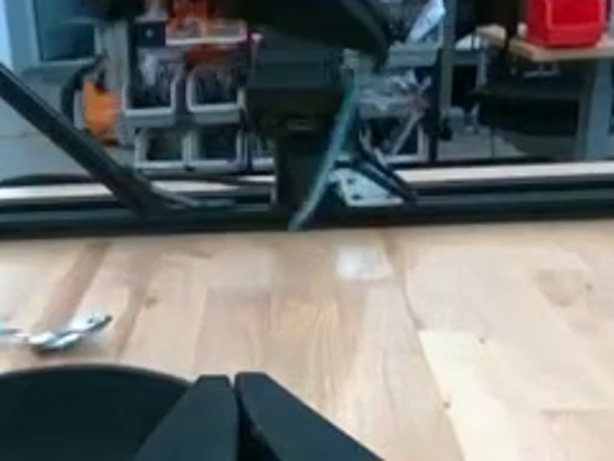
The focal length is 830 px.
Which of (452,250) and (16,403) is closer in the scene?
(16,403)

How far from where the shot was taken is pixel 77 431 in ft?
1.07

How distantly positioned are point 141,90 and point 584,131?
4.534ft

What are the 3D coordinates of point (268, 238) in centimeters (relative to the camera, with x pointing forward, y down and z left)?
(72.8, 0.7, 3.6)

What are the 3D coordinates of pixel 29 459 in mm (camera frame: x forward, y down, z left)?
(318, 94, 113)

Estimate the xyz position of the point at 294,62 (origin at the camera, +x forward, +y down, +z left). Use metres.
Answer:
(0.681, -0.135, 0.013)

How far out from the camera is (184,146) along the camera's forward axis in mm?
2540

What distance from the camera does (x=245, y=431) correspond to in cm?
8.6

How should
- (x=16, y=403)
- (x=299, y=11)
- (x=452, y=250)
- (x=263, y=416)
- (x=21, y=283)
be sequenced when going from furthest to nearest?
1. (x=452, y=250)
2. (x=21, y=283)
3. (x=299, y=11)
4. (x=16, y=403)
5. (x=263, y=416)

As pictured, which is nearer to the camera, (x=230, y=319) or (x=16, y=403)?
(x=16, y=403)

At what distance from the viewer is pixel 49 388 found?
0.33 m

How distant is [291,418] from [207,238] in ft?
2.13

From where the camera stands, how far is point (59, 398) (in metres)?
0.33

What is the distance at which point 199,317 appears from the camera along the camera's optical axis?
1.882 feet

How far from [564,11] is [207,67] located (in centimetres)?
98.6

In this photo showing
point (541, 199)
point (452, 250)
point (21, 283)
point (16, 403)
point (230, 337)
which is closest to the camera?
point (16, 403)

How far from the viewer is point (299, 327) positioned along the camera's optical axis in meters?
0.56

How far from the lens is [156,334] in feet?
1.79

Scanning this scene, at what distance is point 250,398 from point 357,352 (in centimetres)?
43.4

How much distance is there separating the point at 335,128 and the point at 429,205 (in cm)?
11.8

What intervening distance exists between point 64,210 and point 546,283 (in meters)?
0.43

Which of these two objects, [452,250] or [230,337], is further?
[452,250]

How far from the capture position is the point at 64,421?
325mm
